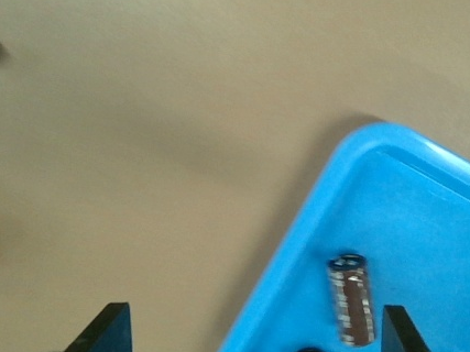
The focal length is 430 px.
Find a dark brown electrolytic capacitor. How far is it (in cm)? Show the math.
Pixel: (351, 299)
Endpoints: (345, 254), (358, 345)
Apparent span = √((358 - 345)² + (345 - 254)²) = 92 px
Actual span ≈ 6.5 cm
Distance = focal length · actual span / apparent span = 430 · 6.5 / 92 = 30.4 cm
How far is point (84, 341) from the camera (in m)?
0.121
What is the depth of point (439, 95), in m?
0.299
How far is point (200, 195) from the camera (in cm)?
33.0
